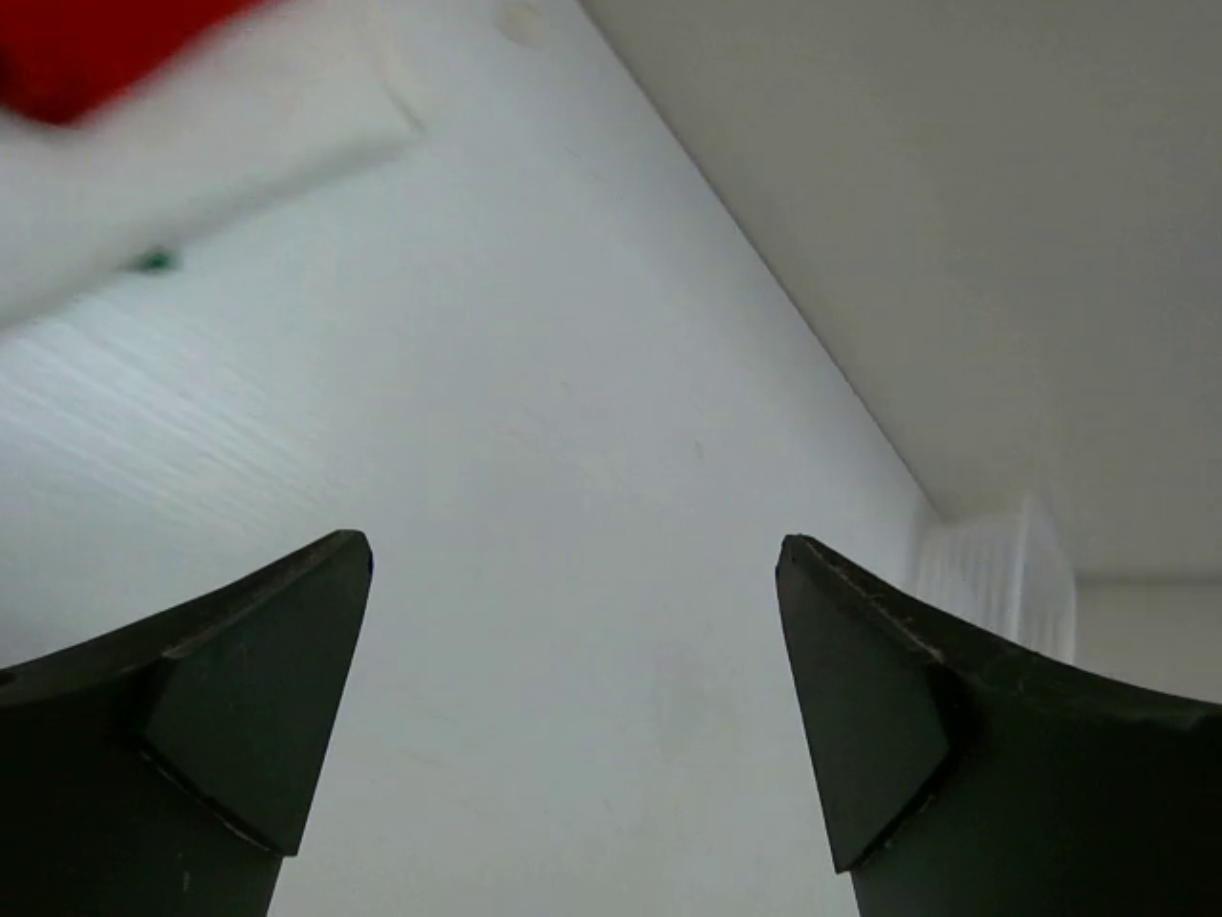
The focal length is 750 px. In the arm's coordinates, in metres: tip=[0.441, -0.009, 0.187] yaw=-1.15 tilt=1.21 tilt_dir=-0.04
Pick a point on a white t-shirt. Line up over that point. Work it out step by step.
White t-shirt: at (189, 163)
Going straight down, the gripper lands at: (208, 545)
Gap right in the image ≈ -0.031 m
Gap up in the image ≈ 0.111 m
Image right, in the arm's axes = (cos(yaw), sin(yaw)) = (cos(-1.15), sin(-1.15)) = (0.408, -0.913)
Image up, in the arm's axes = (-sin(yaw), cos(yaw)) = (0.913, 0.408)
Move = gap right * image right + gap up * image up = -0.031 * (0.408, -0.913) + 0.111 * (0.913, 0.408) = (0.089, 0.074) m
Goal = tip + move = (0.441, -0.009) + (0.089, 0.074) = (0.530, 0.065) m
Distance to move = sqrt(0.089^2 + 0.074^2) = 0.116 m
Already lined up (within 0.02 m)? 0.116 >= 0.02, so no
